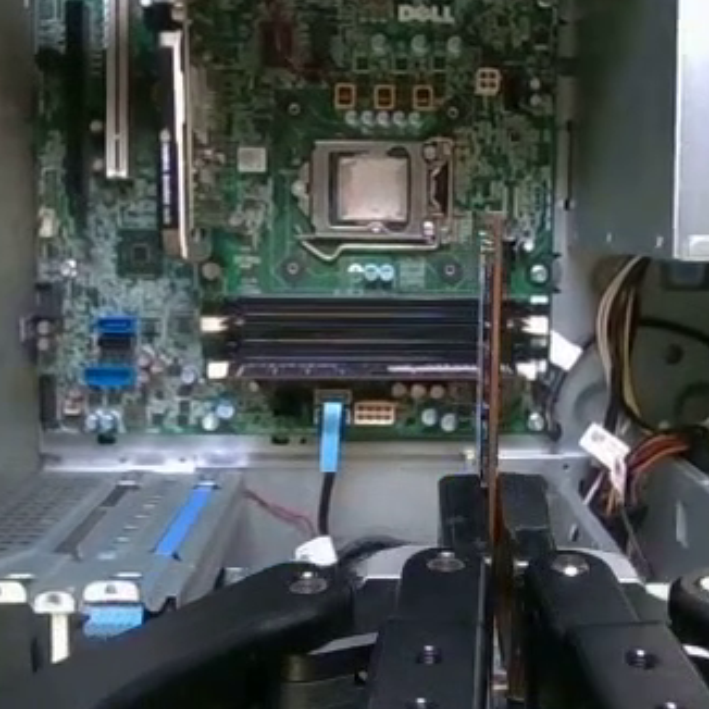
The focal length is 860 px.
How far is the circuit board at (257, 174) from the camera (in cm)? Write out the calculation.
Physical size: about 24.4 cm
Edge pixels: (39, 168), (554, 184)
Size in the image = sqrt((554 - 39)^2 + (184 - 168)^2) = 515 px
Depth = focal length * physical size / size in the image = 860 * 24.4 / 515 = 40.7 cm
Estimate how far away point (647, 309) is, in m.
0.43
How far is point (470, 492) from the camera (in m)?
0.16
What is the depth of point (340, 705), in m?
0.10
